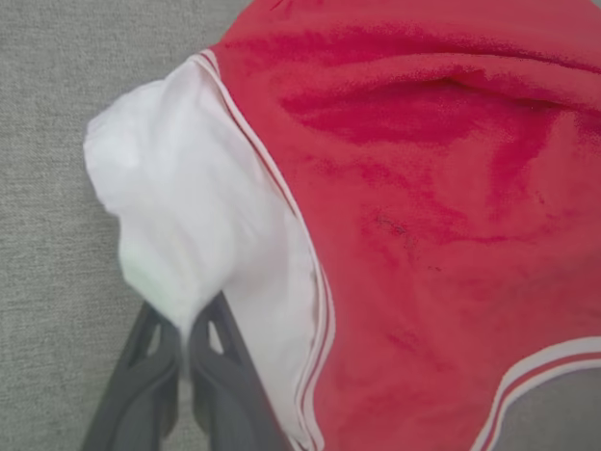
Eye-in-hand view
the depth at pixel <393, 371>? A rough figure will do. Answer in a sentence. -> Its depth is about 20 cm.
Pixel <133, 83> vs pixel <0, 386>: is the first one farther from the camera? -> Yes.
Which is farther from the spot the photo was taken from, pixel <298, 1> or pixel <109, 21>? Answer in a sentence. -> My answer is pixel <298, 1>.
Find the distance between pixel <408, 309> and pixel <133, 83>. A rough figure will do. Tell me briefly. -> Somewhere around 15 cm.
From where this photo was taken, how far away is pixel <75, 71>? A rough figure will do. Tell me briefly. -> 19 cm or so.
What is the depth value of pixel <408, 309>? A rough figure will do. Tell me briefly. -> Approximately 21 cm.
